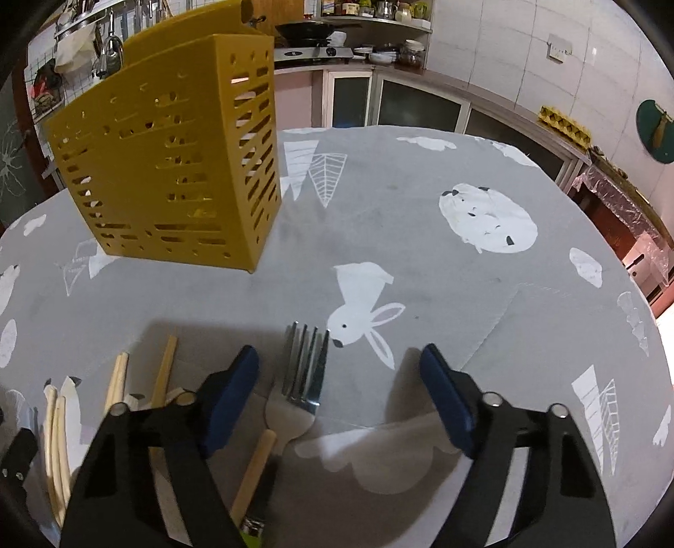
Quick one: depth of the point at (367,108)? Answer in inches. approximately 47.2 in
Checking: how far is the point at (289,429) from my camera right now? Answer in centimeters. approximately 9.8 cm
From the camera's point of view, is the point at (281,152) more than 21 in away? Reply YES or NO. NO
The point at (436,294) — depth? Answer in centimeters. approximately 14.5 cm
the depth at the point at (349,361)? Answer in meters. approximately 0.120 m
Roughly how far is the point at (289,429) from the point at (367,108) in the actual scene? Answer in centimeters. approximately 149.2 cm
